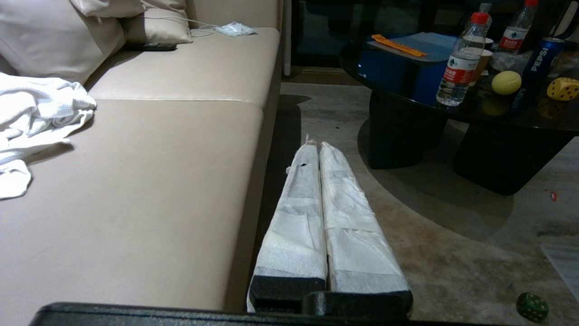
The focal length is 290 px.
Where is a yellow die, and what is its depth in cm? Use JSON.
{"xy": [562, 88], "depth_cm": 78.3}
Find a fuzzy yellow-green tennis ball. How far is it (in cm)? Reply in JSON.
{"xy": [506, 83], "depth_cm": 78.8}
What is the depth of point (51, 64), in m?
0.733
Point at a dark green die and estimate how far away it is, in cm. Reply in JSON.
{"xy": [533, 307], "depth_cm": 73.9}
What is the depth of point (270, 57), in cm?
105.2
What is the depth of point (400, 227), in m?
0.990
